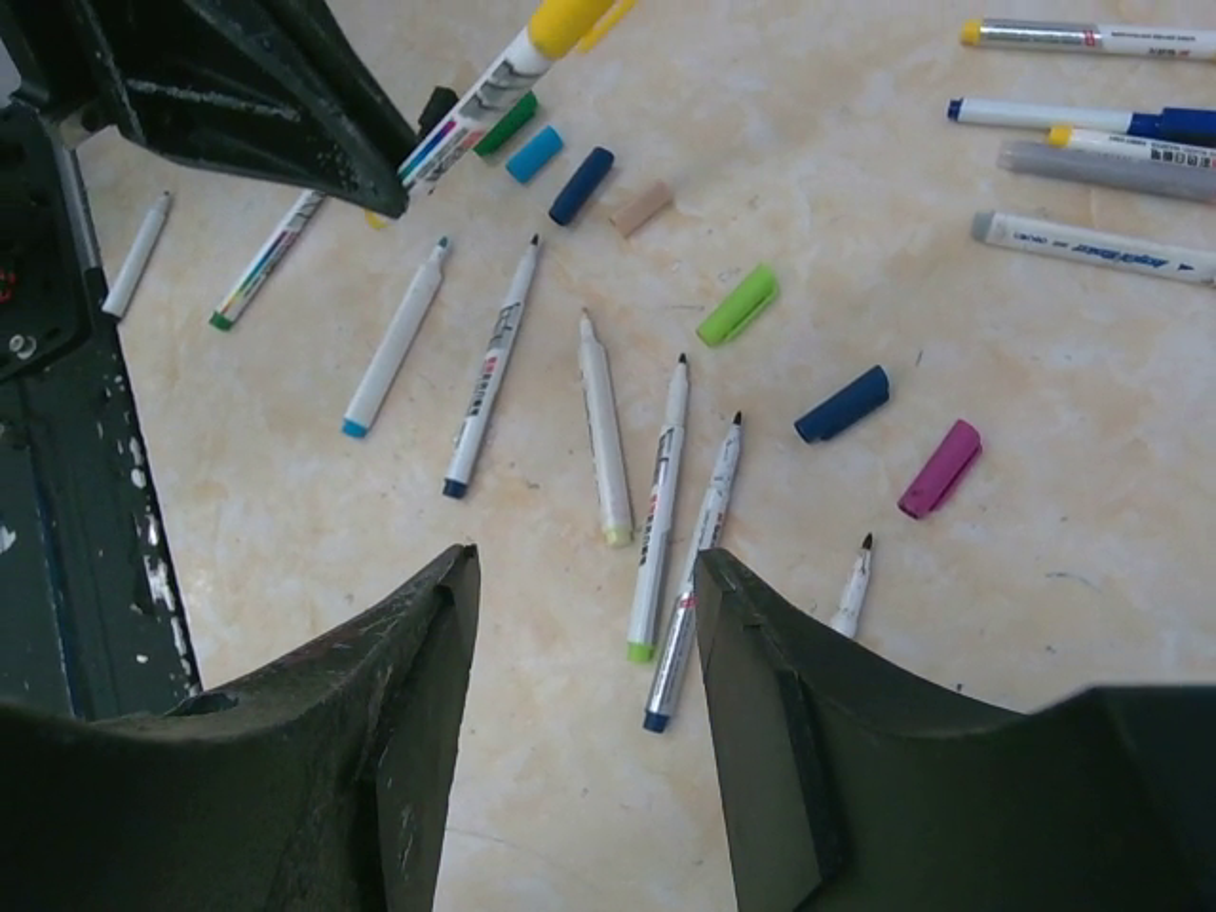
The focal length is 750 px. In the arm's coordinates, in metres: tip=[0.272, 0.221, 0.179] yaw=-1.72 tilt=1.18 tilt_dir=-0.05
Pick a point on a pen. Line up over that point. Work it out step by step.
Pen: at (681, 631)
Going straight down, the gripper lands at: (681, 627)
Offset right in the image ≈ -0.001 m
Offset up in the image ≈ -0.002 m
Image right, in the arm's axes = (cos(yaw), sin(yaw)) = (cos(-1.72), sin(-1.72)) = (-0.149, -0.989)
Image up, in the arm's axes = (-sin(yaw), cos(yaw)) = (0.989, -0.149)
Move = offset right × image right + offset up × image up = -0.001 × (-0.149, -0.989) + (-0.002) × (0.989, -0.149) = (-0.002, 0.001) m
Target = tip + move = (0.272, 0.221) + (-0.002, 0.001) = (0.270, 0.222) m
Length of the move = √((-0.002)² + 0.001²) = 0.002 m
Lined up already (within 0.02 m)? 0.002 < 0.02, so yes
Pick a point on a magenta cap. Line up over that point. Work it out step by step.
Magenta cap: at (960, 447)
Going straight down, the gripper lands at: (681, 627)
Offset right in the image ≈ 0.111 m
Offset up in the image ≈ 0.066 m
Image right, in the arm's axes = (cos(yaw), sin(yaw)) = (cos(-1.72), sin(-1.72)) = (-0.149, -0.989)
Image up, in the arm's axes = (-sin(yaw), cos(yaw)) = (0.989, -0.149)
Move = offset right × image right + offset up × image up = 0.111 × (-0.149, -0.989) + 0.066 × (0.989, -0.149) = (0.049, -0.120) m
Target = tip + move = (0.272, 0.221) + (0.049, -0.120) = (0.321, 0.101) m
Length of the move = √(0.049² + (-0.120)²) = 0.130 m
Lined up already (within 0.02 m)? 0.130 ≥ 0.02, so no
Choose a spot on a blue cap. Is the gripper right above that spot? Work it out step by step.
Blue cap: at (867, 390)
Going straight down, the gripper lands at: (681, 627)
Offset right in the image ≈ 0.078 m
Offset up in the image ≈ 0.092 m
Image right, in the arm's axes = (cos(yaw), sin(yaw)) = (cos(-1.72), sin(-1.72)) = (-0.149, -0.989)
Image up, in the arm's axes = (-sin(yaw), cos(yaw)) = (0.989, -0.149)
Move = offset right × image right + offset up × image up = 0.078 × (-0.149, -0.989) + 0.092 × (0.989, -0.149) = (0.079, -0.091) m
Target = tip + move = (0.272, 0.221) + (0.079, -0.091) = (0.351, 0.130) m
Length of the move = √(0.079² + (-0.091)²) = 0.121 m
Lined up (within 0.02 m)? 0.121 ≥ 0.02, so no
